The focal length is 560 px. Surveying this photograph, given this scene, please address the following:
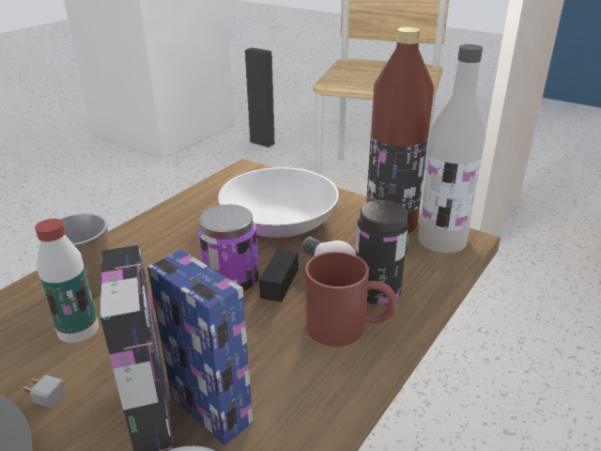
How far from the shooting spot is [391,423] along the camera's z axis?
1.331 metres

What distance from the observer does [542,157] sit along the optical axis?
8.546 ft

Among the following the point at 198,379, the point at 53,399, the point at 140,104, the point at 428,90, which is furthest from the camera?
the point at 140,104

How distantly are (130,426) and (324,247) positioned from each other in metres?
0.366

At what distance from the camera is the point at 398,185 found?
2.816ft

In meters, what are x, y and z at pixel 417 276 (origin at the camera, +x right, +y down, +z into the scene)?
(0.169, 0.074, 0.810)

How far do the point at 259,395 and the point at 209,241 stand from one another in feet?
0.699

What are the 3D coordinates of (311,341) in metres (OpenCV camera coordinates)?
(0.013, 0.144, 0.697)

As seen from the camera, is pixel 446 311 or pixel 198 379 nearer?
pixel 198 379

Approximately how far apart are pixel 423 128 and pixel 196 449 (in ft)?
1.755

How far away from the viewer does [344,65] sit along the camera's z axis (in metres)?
2.286

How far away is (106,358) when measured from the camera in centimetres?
67.4

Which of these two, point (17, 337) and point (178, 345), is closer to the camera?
point (178, 345)

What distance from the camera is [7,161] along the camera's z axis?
8.558 ft

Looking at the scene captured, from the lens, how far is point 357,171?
2491mm

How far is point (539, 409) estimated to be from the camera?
1.364m

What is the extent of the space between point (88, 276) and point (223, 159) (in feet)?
6.241
